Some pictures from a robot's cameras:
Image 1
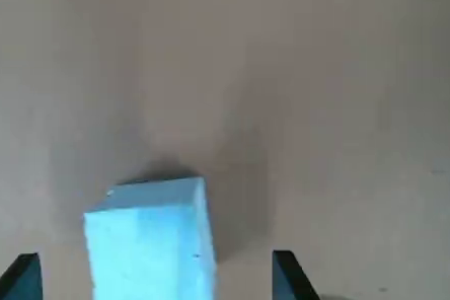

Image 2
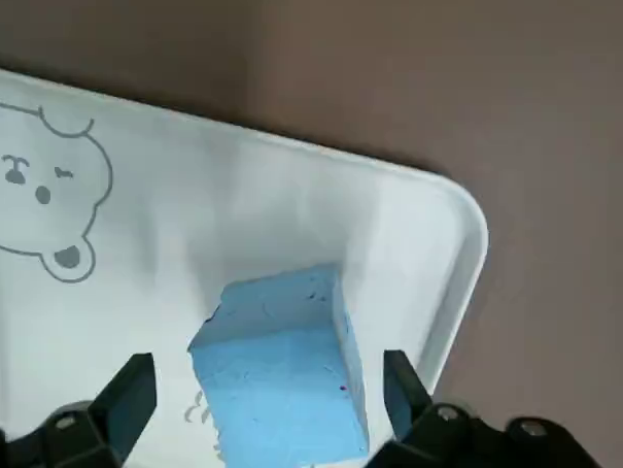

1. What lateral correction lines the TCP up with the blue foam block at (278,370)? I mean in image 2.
Right by 0.003 metres.
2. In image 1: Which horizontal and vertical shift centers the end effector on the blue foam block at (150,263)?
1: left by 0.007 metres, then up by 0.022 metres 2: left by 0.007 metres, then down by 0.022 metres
2: left by 0.007 metres, then down by 0.022 metres
